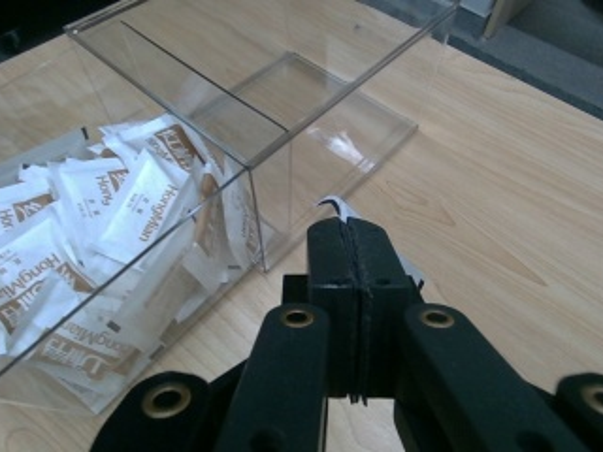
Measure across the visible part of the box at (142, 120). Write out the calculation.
Physical size ≈ 18.1 cm
Edge pixels: (66, 30), (268, 268)
Apparent size = √((268 - 66)² + (268 - 30)²) = 312 px
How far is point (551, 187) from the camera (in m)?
0.319
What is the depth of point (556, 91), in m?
1.248
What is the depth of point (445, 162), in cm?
33.0
